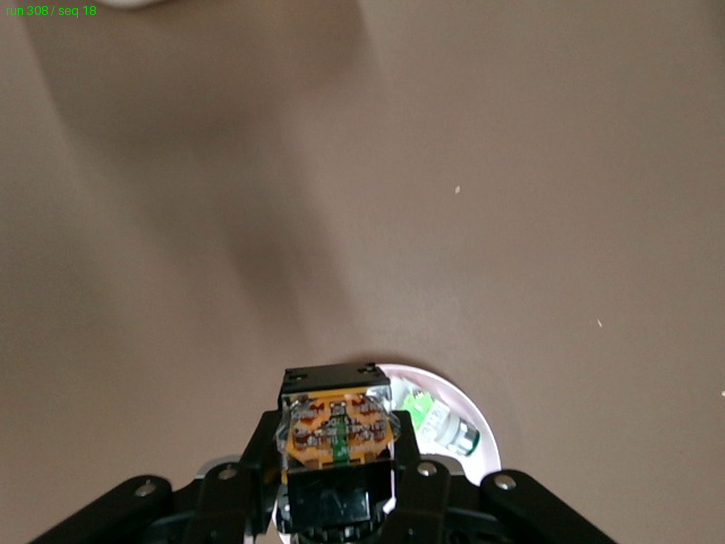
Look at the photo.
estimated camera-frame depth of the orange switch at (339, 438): 131 mm
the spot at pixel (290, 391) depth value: 134 mm
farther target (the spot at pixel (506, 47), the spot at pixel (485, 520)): The spot at pixel (506, 47)
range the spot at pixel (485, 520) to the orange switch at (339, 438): 47 mm
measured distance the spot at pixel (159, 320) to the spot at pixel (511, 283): 289 mm
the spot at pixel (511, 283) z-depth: 367 mm
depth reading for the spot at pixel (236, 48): 354 mm
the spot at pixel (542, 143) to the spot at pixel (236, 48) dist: 265 mm
